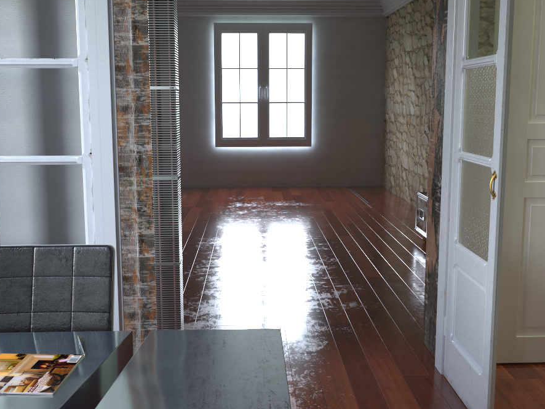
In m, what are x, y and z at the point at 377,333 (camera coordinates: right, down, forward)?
(0.65, 0.79, 3.44)

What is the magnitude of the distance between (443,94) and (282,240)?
3082 millimetres

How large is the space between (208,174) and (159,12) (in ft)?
22.3

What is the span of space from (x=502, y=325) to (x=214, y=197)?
5.60 meters

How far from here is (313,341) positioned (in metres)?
3.33

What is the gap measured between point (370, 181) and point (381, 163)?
35 centimetres

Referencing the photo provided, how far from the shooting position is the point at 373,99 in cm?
893

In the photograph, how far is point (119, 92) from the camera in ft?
7.79

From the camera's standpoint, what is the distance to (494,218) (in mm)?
2263

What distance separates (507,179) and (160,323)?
1886 mm

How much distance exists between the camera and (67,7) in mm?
2638

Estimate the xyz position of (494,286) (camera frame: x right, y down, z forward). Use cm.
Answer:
(92, 34, 230)

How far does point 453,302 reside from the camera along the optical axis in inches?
109

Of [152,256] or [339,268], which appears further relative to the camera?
[339,268]

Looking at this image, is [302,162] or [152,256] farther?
[302,162]

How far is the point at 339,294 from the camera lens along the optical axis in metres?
4.10

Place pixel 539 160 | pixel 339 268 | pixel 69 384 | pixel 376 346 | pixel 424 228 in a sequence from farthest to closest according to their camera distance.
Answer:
pixel 424 228, pixel 339 268, pixel 376 346, pixel 539 160, pixel 69 384

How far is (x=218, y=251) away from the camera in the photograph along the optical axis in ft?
17.3

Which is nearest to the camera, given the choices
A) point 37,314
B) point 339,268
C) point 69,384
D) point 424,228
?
point 69,384

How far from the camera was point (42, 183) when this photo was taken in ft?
9.18

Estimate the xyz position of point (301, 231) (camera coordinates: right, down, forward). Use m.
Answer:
(0.31, 0.29, 6.04)

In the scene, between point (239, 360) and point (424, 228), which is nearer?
point (239, 360)

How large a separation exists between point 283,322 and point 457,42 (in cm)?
202
